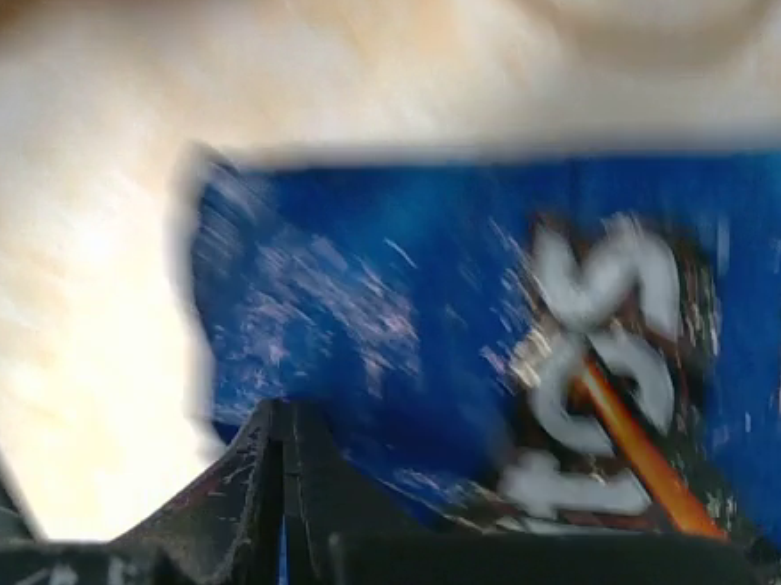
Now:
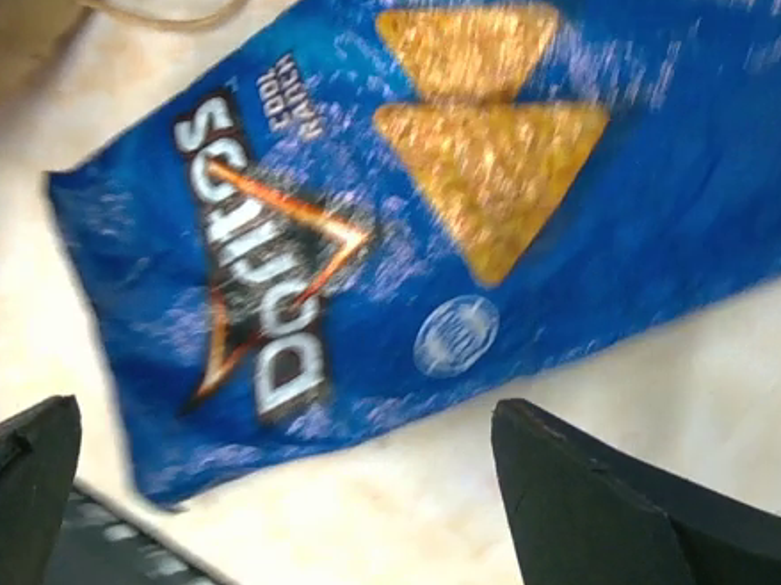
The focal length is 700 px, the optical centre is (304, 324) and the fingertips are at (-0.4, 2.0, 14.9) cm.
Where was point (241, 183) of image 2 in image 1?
[632, 451]
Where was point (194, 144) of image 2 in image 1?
[571, 309]
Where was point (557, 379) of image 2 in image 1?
out of view
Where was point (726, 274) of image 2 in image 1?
out of view
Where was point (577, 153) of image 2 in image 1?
out of view
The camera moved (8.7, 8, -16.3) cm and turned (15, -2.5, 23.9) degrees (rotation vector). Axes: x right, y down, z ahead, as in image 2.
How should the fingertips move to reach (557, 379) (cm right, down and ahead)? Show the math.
Match in image 1: out of view, so can't triangulate
Depth ≈ 23.4 cm
Right of the camera = (x - centre x) · depth / focal length = (557 - 304) · 23.4 / 700 = 8.5 cm
Down from the camera = (y - centre y) · depth / focal length = (379 - 324) · 23.4 / 700 = 1.8 cm
Offset = (right, down, depth) - fingertips = (8.5, 1.8, 23.4) - (-0.4, 2.0, 14.9) = (8.9, -0.2, 8.5) cm
Would closing now pinch that exact spot? no
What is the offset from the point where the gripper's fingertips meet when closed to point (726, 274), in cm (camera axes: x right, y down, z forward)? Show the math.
Match in image 1: out of view, so can't triangulate
Depth ≈ 19.4 cm
Right of the camera ≈ 11.9 cm
Down from the camera ≈ -1.4 cm
Offset = (right, down, depth) - fingertips = (11.9, -1.4, 19.4) - (-0.4, 2.0, 14.9) = (12.3, -3.4, 4.5) cm
Would closing now pinch that exact spot? no
